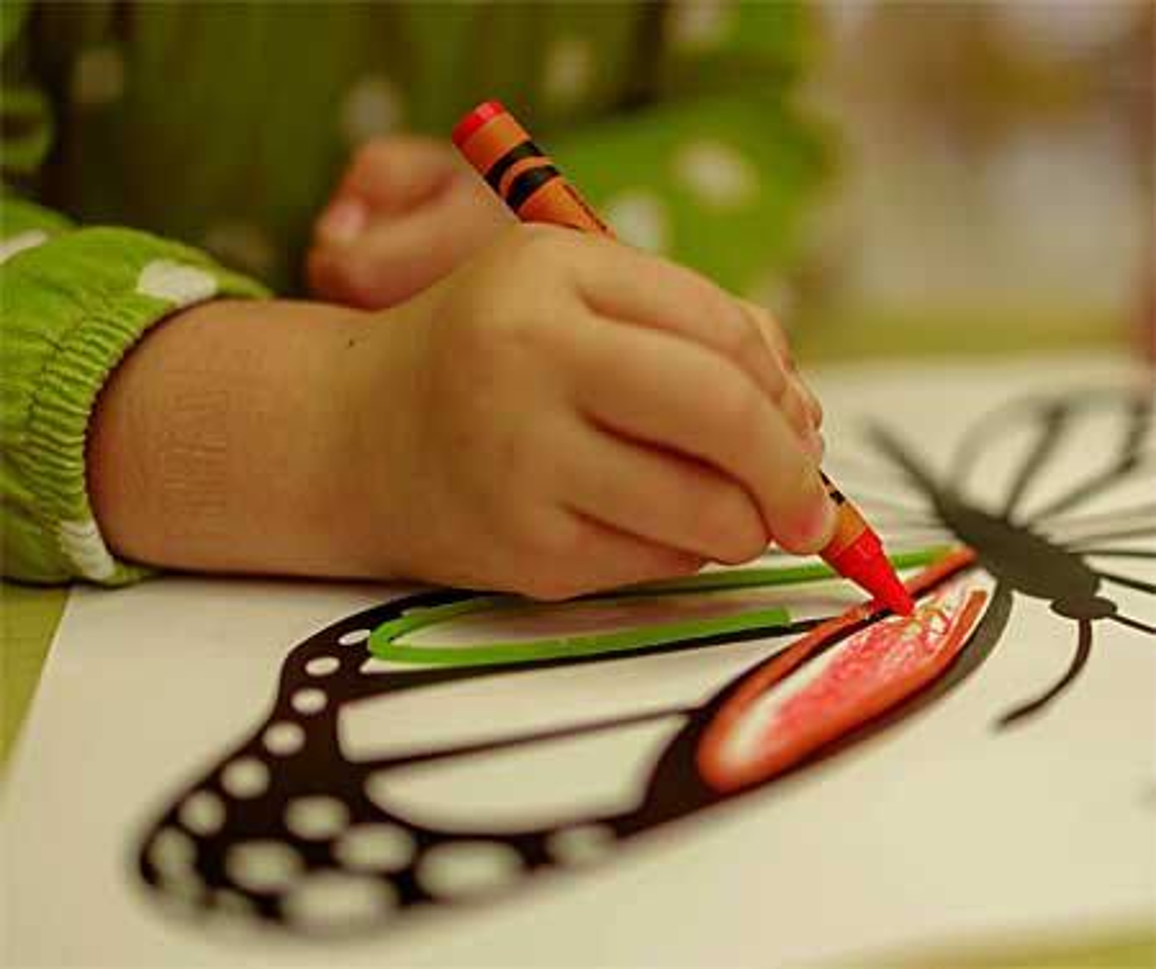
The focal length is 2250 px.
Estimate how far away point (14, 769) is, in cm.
26.1
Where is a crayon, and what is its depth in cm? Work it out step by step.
Position in the image: (571, 209)
Opposite edges: (473, 111), (910, 610)
Apparent span = sqrt((910 - 473)^2 + (610 - 111)^2) = 663 px
Physical span ≈ 8.6 cm
Distance = focal length * physical span / apparent span = 2250 * 8.6 / 663 = 29.2 cm
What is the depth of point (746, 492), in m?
0.279
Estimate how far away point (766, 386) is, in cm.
27.8
